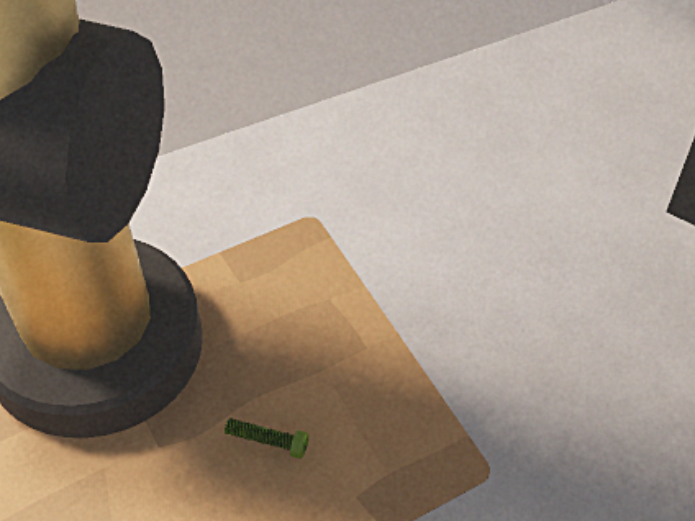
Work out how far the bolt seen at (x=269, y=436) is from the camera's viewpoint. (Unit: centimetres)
59.6 centimeters
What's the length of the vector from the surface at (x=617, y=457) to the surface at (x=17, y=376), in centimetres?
34.8 centimeters
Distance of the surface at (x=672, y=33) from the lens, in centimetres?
83.0 centimeters
